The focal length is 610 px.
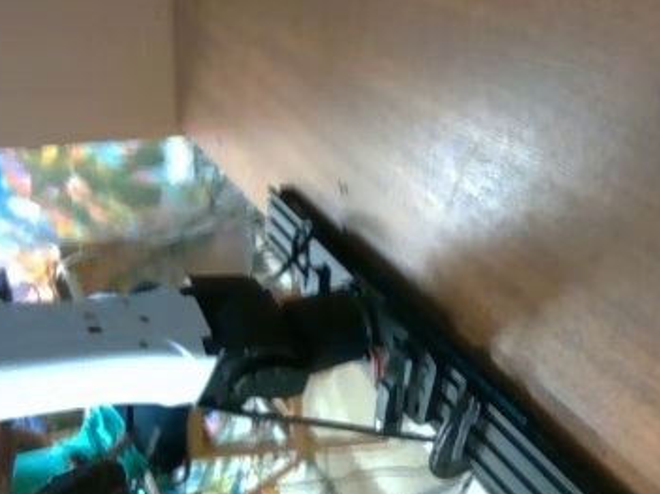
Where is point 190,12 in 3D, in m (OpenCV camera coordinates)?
(-0.170, -0.297, 0.825)

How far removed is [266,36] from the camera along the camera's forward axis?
64.2cm

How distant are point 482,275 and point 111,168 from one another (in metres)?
2.755

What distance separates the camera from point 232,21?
71.3cm

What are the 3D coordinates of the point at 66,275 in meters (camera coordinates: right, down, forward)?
(-1.143, 0.130, 2.927)

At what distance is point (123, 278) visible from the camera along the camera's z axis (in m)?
3.093

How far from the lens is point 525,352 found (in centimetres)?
37.9

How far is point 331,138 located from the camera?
55.9 centimetres

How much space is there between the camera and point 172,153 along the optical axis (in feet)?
9.881

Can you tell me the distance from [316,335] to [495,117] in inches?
8.11

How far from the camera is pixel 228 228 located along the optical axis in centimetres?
323.9

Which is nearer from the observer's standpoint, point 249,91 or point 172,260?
point 249,91

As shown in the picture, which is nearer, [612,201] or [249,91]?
[612,201]

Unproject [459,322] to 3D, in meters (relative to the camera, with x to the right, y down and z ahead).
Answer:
(0.095, 0.055, 0.435)

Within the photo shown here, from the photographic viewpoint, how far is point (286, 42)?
1.985ft

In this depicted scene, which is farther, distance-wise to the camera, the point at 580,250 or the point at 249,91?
the point at 249,91

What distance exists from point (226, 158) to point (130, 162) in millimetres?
2288

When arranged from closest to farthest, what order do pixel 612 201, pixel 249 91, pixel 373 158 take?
pixel 612 201 < pixel 373 158 < pixel 249 91

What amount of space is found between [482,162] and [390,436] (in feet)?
0.740

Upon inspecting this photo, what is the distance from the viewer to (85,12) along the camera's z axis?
83.1cm

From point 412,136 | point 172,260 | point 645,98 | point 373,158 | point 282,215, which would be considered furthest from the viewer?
point 172,260

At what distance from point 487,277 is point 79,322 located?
0.250 meters
